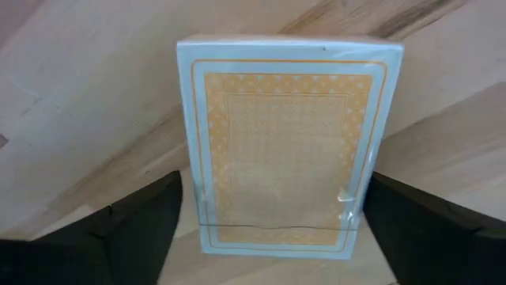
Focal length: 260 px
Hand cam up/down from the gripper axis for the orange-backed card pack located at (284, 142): up
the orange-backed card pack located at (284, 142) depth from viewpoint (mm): 84
